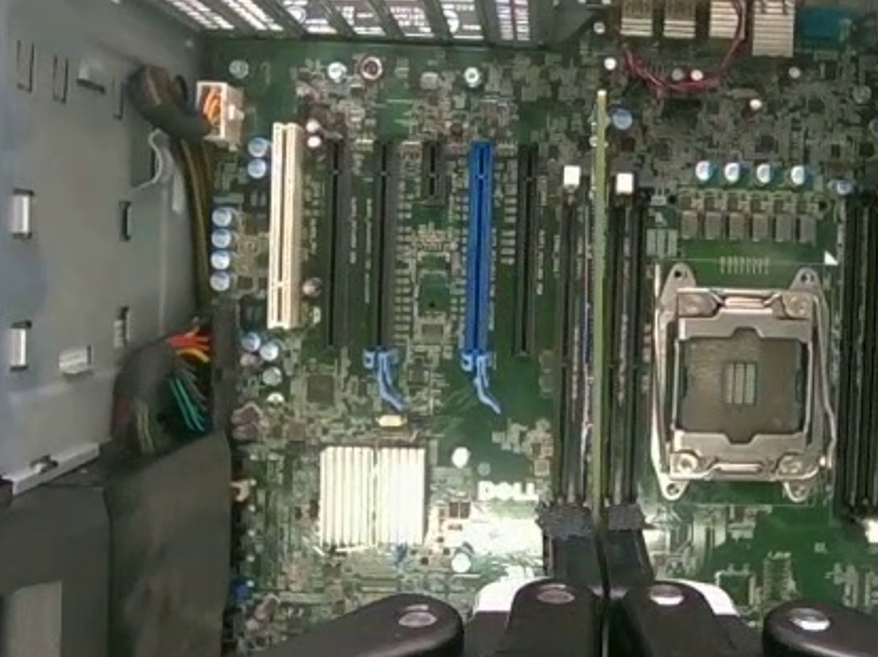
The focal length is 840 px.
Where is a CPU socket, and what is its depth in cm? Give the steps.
Location: (741, 354)
Endpoints: (742, 289), (742, 480)
Apparent size = 480 - 289 = 191 px
Real size ≈ 8.3 cm
Depth = focal length * real size / apparent size = 840 * 8.3 / 191 = 36.5 cm
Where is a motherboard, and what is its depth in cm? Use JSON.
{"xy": [529, 280], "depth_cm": 35.9}
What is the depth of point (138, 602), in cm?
26.1
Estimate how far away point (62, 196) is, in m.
0.259
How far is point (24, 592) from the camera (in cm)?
23.0
